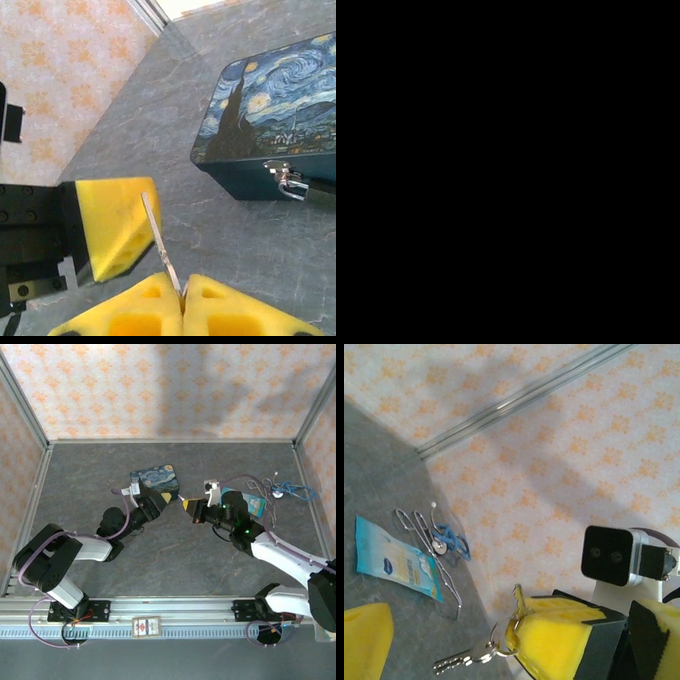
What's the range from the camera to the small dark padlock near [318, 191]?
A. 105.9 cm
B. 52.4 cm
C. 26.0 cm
C. 26.0 cm
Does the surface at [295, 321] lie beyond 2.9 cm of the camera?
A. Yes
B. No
A. Yes
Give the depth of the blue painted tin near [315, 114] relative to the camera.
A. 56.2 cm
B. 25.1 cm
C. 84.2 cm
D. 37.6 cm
B. 25.1 cm
